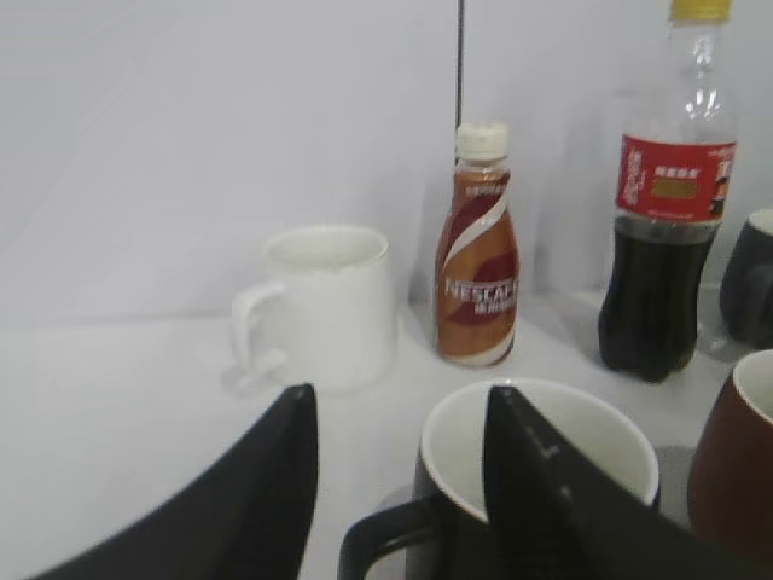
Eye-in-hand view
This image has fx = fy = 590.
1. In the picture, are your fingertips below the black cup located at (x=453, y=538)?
no
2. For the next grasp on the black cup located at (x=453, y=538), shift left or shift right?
right
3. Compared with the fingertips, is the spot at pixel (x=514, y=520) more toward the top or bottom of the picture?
bottom
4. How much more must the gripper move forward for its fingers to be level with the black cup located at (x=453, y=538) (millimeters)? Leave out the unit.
48
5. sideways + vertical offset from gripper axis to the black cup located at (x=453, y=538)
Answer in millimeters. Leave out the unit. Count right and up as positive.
[19, -77]
